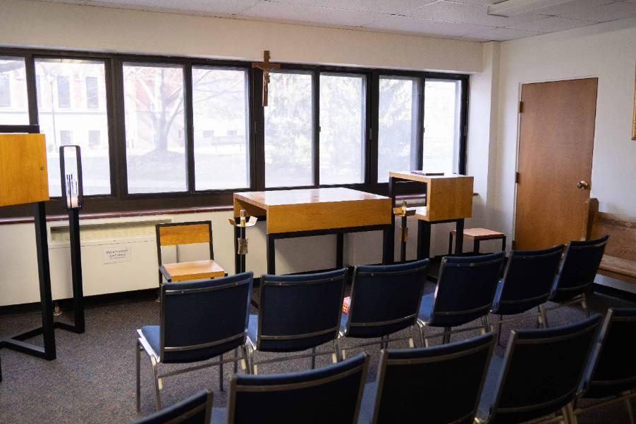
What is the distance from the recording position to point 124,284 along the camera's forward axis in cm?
513

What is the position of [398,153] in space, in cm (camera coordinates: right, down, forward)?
(97, -71, 680)

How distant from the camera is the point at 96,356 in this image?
398 centimetres

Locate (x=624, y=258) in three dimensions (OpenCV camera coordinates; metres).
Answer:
(2.78, 0.43, 5.14)

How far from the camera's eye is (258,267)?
5.73 meters

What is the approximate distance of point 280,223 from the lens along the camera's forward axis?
14.5ft

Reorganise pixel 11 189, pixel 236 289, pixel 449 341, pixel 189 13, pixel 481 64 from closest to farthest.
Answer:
pixel 236 289 < pixel 11 189 < pixel 449 341 < pixel 189 13 < pixel 481 64

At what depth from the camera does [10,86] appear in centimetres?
482

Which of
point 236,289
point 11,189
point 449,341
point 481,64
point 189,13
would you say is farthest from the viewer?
point 481,64

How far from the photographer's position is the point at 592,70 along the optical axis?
222 inches

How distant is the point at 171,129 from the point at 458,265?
336 cm

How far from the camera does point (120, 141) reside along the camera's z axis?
5250 mm

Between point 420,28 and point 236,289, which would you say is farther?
point 420,28

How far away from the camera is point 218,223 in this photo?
5.51 meters

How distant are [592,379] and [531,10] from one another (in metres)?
3.37

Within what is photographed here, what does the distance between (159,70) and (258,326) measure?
3372 mm

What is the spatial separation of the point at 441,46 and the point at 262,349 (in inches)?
185

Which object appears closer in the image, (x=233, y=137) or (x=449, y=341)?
(x=449, y=341)

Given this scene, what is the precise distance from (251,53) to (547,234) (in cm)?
374

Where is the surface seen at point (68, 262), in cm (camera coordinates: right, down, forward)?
(-220, 44, 492)

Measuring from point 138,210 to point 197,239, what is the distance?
0.86 meters

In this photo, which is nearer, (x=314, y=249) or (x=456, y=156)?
(x=314, y=249)

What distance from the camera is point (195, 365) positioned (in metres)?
3.85
